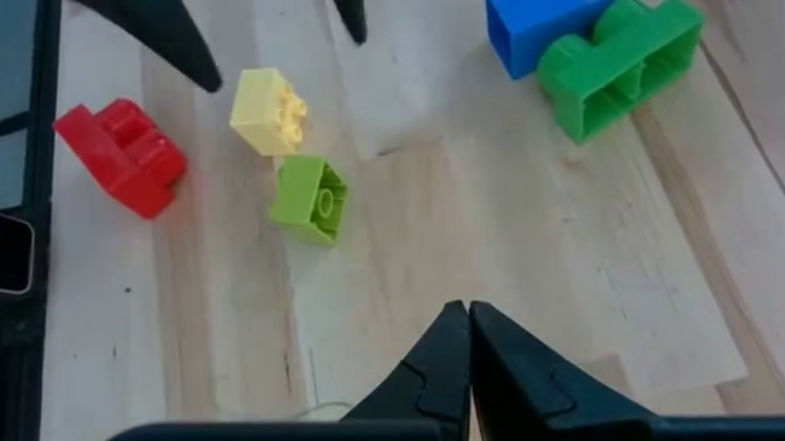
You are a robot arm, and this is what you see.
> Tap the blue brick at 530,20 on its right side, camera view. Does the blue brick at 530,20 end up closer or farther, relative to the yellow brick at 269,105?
Closer
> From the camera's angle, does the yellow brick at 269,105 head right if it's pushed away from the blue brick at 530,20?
No
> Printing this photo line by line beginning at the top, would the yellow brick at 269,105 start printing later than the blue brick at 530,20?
Yes
